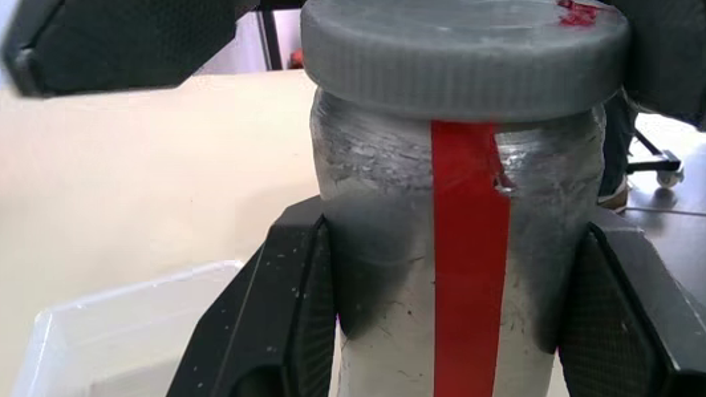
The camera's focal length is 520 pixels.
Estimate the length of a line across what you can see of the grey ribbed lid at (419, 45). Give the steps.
Real span ~ 4.3 cm
Edges: (302, 39), (624, 58)
Span in pixels = sqrt((624 - 302)**2 + (58 - 39)**2) = 323 px
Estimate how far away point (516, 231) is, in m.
0.07
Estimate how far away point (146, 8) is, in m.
0.07
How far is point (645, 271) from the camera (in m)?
0.07
